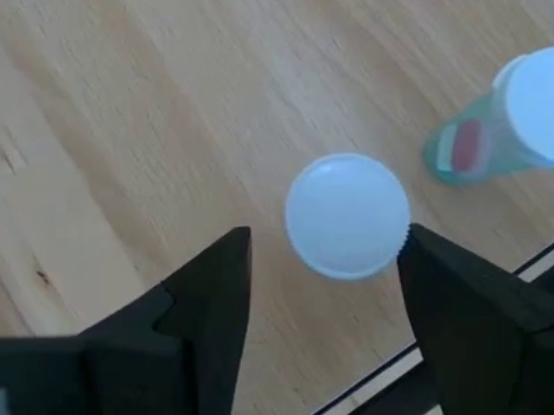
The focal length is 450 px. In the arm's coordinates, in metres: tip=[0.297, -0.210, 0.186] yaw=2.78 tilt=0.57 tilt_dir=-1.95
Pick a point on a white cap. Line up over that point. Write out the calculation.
White cap: at (345, 216)
Spot straight below the gripper: (328, 247)
Gap right in the image ≈ 0.001 m
Gap up in the image ≈ 0.005 m
Image right, in the arm's axes = (cos(yaw), sin(yaw)) = (cos(2.78), sin(2.78)) = (-0.935, 0.354)
Image up, in the arm's axes = (-sin(yaw), cos(yaw)) = (-0.354, -0.935)
Move = gap right × image right + gap up × image up = 0.001 × (-0.935, 0.354) + 0.005 × (-0.354, -0.935) = (-0.003, -0.004) m
Target = tip + move = (0.297, -0.210) + (-0.003, -0.004) = (0.294, -0.214) m
Length of the move = √((-0.003)² + (-0.004)²) = 0.005 m
Lined up to begin with (within 0.02 m)? 0.005 < 0.02, so yes
